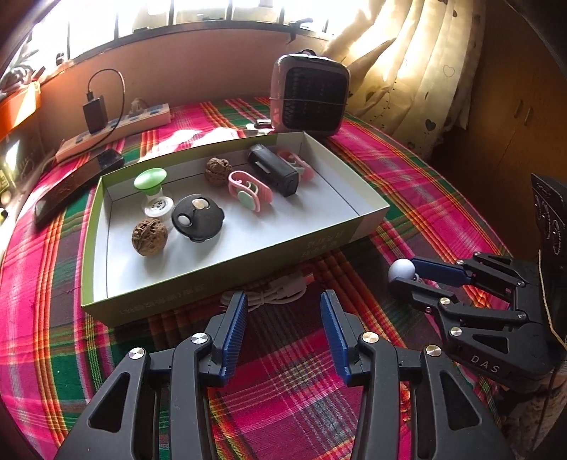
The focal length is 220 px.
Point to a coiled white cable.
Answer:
(273, 292)

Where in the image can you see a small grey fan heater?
(308,96)

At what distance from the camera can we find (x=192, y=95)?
0.413 m

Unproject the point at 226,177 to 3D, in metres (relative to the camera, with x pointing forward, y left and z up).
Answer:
(0.196, 0.054, 0.060)

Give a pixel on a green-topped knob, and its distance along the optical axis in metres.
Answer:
[151, 180], 0.161 metres

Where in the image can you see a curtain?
[408, 71]

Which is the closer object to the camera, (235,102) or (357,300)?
(357,300)

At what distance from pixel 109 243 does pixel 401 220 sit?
0.295 metres

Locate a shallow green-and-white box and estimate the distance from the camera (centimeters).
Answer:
[227, 272], 12.4 centimeters

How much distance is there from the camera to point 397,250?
0.190 m

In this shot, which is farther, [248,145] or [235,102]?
[235,102]

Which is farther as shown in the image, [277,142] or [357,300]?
[277,142]

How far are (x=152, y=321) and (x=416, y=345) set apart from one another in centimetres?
19.2

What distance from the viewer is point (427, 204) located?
0.253m

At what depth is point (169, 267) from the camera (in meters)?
0.146

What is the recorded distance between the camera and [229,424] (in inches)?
3.53

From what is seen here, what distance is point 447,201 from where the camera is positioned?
0.273m

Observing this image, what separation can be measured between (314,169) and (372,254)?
0.124m

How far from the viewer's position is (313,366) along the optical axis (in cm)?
11.9

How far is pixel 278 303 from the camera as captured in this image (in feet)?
0.468

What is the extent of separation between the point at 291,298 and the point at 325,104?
27.5 cm

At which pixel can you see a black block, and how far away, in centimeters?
(273, 170), 20.0 centimeters

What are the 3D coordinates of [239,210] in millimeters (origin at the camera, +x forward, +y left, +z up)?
(192, 39, 27)
